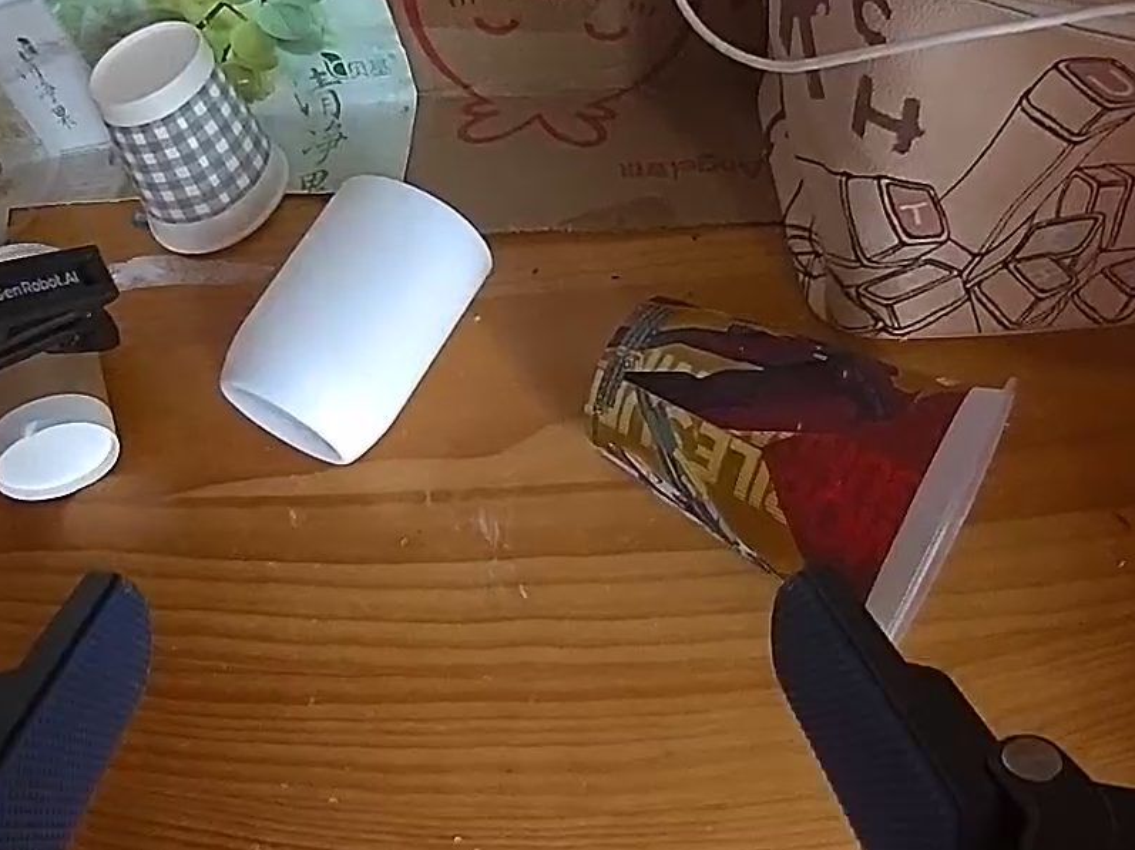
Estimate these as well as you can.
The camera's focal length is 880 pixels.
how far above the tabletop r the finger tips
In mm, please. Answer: 146 millimeters
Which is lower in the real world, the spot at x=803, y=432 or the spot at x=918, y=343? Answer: the spot at x=918, y=343
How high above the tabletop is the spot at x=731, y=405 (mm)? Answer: 63 millimeters
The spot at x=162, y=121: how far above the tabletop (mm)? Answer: 73 millimeters
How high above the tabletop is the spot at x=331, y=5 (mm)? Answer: 68 millimeters
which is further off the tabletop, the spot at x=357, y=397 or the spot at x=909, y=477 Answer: the spot at x=909, y=477
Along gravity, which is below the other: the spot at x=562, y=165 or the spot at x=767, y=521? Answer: the spot at x=562, y=165
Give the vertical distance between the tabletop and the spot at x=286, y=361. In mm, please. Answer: 50 millimeters
